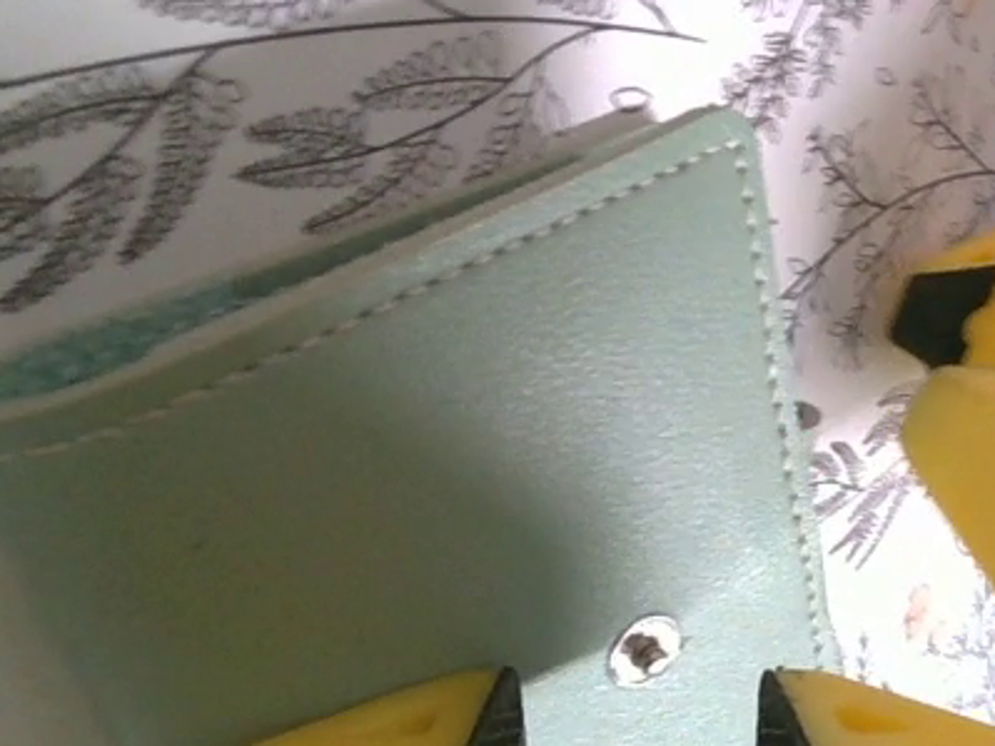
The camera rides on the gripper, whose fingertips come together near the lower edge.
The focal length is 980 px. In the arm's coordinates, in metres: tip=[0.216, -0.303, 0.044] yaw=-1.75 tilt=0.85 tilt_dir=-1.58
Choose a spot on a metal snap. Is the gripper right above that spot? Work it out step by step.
Metal snap: pixel (644, 649)
Spot straight below the gripper: (577, 678)
Gap right in the picture ≈ 0.009 m
Gap up in the picture ≈ -0.001 m
Picture right, in the arm's axes = (cos(yaw), sin(yaw)) = (cos(-1.75), sin(-1.75)) = (-0.178, -0.984)
Picture up, in the arm's axes = (-sin(yaw), cos(yaw)) = (0.984, -0.178)
Move = gap right × picture right + gap up × picture up = 0.009 × (-0.178, -0.984) + (-0.001) × (0.984, -0.178) = (-0.003, -0.009) m
Goal = tip + move = (0.216, -0.303) + (-0.003, -0.009) = (0.213, -0.312) m
Length of the move = √((-0.003)² + (-0.009)²) = 0.009 m
Lined up (within 0.02 m)? 0.009 < 0.02, so yes
